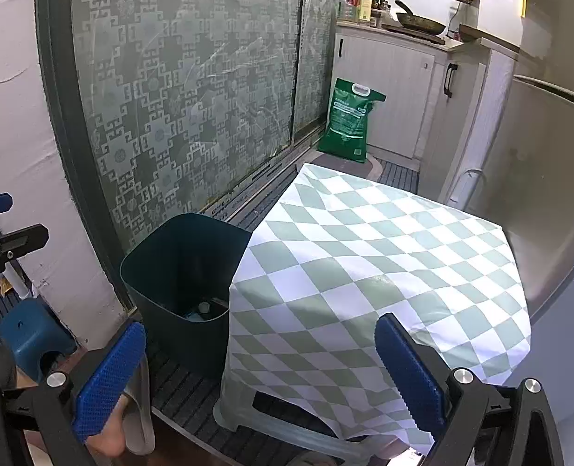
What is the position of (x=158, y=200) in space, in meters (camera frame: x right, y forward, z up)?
(-0.304, 0.629, 0.079)

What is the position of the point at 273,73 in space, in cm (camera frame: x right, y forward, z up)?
(-3.5, 88.7, 55.7)

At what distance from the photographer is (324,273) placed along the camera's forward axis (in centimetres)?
24.8

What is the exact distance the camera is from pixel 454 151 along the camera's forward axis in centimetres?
59.6

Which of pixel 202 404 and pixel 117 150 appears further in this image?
pixel 202 404

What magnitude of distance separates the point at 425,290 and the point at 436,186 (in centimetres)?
63.2

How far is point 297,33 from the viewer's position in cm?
92.1

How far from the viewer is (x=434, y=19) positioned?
47.94 inches

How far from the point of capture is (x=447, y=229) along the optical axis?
32.2 centimetres

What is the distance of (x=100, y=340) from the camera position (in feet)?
1.681

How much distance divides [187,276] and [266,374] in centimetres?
41.9

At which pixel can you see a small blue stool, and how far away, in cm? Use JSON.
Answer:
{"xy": [30, 336], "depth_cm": 54.5}

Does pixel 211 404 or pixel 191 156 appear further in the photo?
pixel 191 156

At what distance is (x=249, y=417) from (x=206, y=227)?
37.9cm

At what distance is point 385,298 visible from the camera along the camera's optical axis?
0.233 meters

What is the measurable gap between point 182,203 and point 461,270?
661 millimetres

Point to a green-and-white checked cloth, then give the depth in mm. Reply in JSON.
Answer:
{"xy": [376, 275], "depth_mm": 244}

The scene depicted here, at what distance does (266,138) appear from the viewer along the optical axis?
3.379 ft

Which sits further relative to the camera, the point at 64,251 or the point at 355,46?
the point at 355,46
